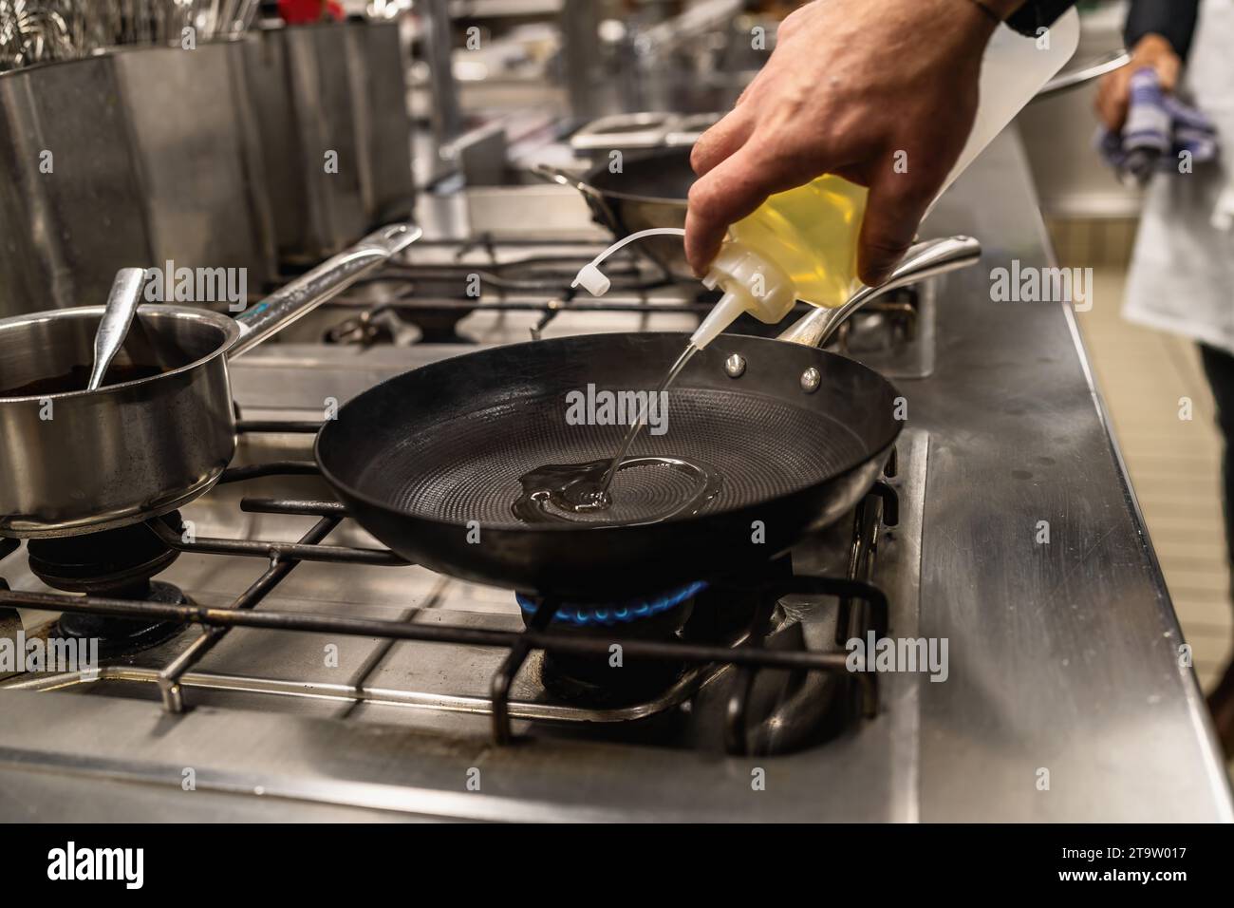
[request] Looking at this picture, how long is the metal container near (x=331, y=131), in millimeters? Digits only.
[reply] 186
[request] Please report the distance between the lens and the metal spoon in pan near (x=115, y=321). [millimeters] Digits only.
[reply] 963
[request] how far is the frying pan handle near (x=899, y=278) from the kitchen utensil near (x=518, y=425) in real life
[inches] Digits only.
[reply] 9.0
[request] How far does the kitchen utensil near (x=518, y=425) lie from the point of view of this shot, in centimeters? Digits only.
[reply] 98.2
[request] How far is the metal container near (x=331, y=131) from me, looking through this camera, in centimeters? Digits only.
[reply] 147.7
